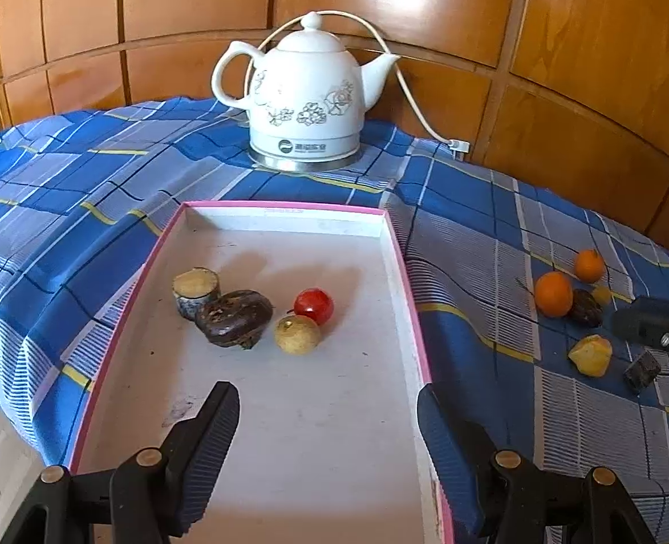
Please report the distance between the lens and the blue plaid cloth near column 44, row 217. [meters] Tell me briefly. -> Close to 0.327 m.
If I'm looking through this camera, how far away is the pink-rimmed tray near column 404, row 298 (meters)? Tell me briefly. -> Approximately 0.236 m.
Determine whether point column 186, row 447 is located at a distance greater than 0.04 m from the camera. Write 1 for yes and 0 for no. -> 1
